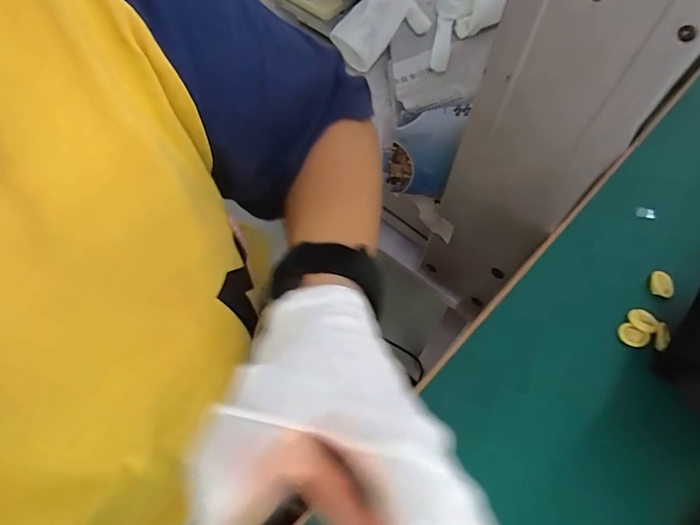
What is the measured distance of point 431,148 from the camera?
16.62 inches

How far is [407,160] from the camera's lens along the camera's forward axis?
43.1 cm

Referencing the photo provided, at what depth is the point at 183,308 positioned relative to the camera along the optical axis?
19.3cm

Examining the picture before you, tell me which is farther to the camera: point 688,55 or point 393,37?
point 393,37

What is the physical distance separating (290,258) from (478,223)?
249 mm

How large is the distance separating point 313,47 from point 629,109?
0.654ft

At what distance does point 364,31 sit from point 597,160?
31.3 centimetres

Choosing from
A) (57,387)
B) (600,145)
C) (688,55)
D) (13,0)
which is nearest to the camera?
(13,0)

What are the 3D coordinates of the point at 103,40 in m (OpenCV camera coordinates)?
(-0.094, -0.084, 0.164)

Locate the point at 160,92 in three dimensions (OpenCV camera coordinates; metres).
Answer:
(-0.083, -0.075, 0.190)

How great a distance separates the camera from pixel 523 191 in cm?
38.2

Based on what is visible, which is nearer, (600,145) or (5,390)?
(5,390)

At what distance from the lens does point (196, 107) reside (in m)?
0.207

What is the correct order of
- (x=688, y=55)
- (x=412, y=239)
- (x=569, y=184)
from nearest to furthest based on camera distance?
(x=688, y=55) < (x=569, y=184) < (x=412, y=239)

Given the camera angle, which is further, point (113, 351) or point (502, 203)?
point (502, 203)

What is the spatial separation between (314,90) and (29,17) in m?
0.150

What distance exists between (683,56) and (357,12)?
36.0 cm

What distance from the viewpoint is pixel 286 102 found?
24.6 cm

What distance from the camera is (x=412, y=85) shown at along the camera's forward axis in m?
0.495

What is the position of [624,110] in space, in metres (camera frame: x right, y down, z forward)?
(0.171, -0.095, 0.273)

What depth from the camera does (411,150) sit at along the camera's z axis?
0.422 metres

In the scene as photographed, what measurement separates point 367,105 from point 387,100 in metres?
0.210

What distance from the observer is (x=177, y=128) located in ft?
0.672
